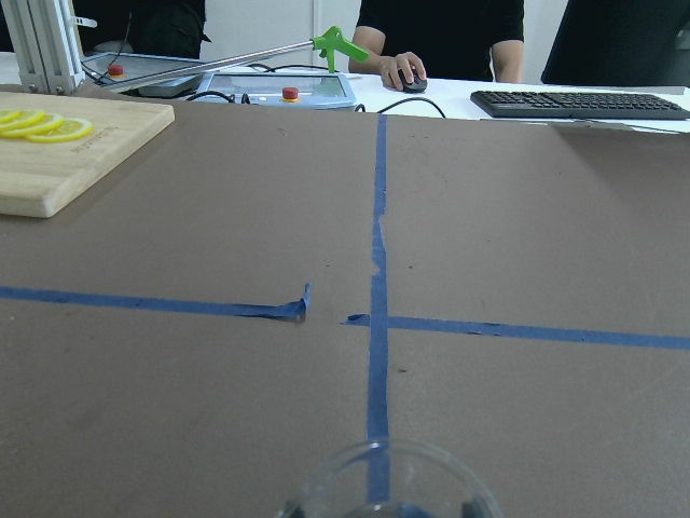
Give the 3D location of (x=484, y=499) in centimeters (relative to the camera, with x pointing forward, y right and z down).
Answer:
(19.4, 5.4, 9.4)

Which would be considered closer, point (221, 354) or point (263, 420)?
point (263, 420)

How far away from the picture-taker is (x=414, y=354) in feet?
0.857

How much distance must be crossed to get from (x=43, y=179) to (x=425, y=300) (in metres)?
0.297

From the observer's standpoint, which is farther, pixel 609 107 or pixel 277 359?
pixel 609 107

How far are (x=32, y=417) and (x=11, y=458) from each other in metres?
0.020

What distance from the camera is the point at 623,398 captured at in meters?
0.242

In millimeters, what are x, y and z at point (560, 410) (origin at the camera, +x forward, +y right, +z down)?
(234, 101, 72)

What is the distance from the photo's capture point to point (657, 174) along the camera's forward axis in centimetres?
49.8

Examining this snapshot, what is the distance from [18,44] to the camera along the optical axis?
1.871 feet

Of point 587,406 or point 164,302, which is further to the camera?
point 164,302

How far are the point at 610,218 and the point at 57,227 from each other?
0.424 m

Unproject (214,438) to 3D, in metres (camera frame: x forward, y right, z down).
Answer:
(0.211, -0.056, 0.077)

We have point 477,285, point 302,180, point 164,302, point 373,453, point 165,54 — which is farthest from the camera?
point 165,54

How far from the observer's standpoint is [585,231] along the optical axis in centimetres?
38.6

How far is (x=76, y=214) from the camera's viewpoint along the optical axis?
14.47 inches

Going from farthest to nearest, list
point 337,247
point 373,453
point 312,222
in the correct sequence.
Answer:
1. point 312,222
2. point 337,247
3. point 373,453

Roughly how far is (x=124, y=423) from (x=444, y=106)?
95.8 centimetres

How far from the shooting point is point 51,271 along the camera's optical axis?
306 mm

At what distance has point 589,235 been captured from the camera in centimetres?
38.1

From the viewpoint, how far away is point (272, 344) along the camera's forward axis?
0.859 feet

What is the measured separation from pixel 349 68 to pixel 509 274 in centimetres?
106.8
